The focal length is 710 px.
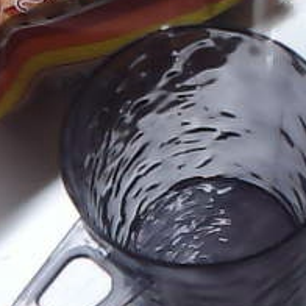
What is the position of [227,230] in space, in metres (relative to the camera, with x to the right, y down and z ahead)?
(0.028, 0.029, 0.266)

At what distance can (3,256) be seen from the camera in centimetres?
28.6

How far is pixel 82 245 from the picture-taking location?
19.2cm

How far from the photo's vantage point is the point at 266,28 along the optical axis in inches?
12.88

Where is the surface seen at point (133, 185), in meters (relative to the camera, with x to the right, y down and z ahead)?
(-0.007, 0.011, 0.252)

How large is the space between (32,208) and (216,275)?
0.134 meters

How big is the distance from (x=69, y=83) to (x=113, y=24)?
0.125 ft

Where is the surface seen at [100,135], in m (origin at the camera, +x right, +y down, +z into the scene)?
(-0.015, -0.005, 0.214)

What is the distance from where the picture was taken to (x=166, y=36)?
20.8 cm

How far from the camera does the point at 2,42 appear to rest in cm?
26.7

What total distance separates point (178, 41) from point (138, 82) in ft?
0.059

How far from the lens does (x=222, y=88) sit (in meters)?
0.226

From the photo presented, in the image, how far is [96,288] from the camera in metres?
0.274

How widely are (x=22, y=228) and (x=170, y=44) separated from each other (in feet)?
0.377

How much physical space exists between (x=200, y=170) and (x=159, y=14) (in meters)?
0.075

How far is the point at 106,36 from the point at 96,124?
0.311 feet

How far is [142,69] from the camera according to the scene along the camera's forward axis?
0.701 feet

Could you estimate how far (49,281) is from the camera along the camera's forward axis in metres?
0.192
